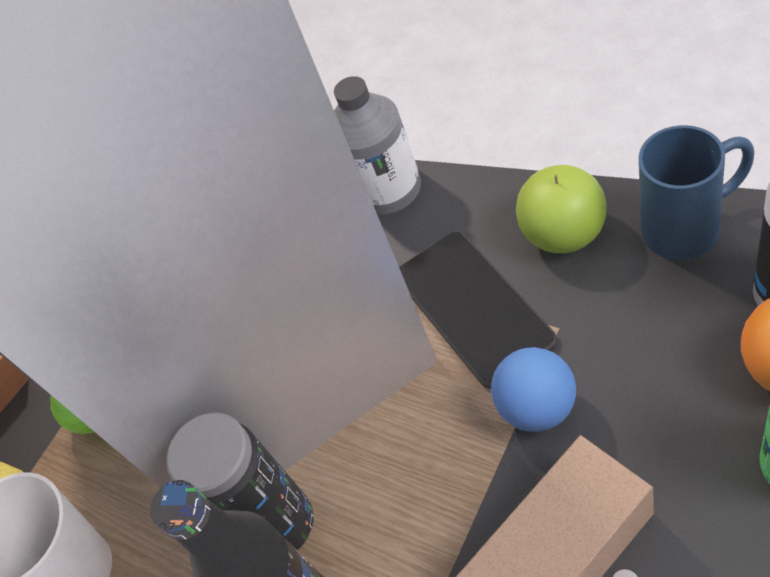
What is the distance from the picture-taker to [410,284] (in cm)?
85.6

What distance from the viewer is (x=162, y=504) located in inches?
21.19

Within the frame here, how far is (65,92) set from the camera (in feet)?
1.499

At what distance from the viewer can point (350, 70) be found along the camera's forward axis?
6.544 feet

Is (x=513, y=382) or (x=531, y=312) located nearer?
(x=513, y=382)

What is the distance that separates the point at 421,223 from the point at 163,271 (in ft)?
1.245

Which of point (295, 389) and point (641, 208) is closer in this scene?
point (295, 389)

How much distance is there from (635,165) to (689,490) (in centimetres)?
106.2

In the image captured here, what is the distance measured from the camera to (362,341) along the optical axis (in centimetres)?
73.2

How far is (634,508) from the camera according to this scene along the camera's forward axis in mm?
647

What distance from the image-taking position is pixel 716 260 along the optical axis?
2.629 feet

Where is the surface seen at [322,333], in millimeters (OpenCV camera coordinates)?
(-47, 34, 697)

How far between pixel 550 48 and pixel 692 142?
1.171 meters

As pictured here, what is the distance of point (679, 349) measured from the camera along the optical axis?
764 mm

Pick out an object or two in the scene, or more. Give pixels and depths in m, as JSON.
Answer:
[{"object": "phone", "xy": [473, 305], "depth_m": 0.827}, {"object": "bottle", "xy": [225, 537], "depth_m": 0.565}]

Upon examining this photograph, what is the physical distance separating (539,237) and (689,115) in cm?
102.6

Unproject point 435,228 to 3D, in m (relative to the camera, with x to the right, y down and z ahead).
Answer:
(0.049, -0.058, 0.896)

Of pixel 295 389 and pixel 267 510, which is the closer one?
pixel 267 510
